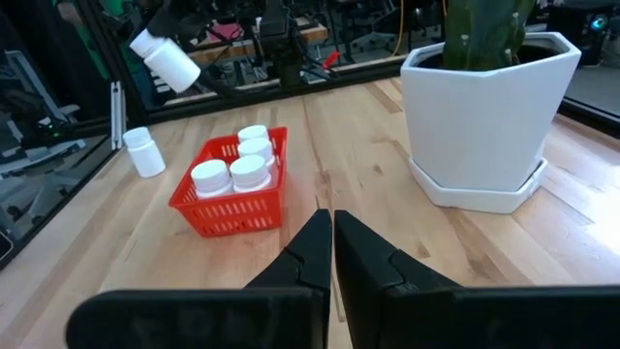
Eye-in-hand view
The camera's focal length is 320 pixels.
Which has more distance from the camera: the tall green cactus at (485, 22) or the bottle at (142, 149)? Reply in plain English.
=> Of the bottle at (142, 149) and the tall green cactus at (485, 22), the one sitting further away is the bottle.
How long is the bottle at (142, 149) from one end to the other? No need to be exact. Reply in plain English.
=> The longest visible dimension of the bottle at (142, 149) is 8 centimetres.
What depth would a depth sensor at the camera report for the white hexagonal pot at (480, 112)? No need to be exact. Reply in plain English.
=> From the look of it, the white hexagonal pot at (480, 112) is 25 centimetres from the camera.
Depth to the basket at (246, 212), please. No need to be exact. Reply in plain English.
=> The basket at (246, 212) is at a depth of 32 centimetres.
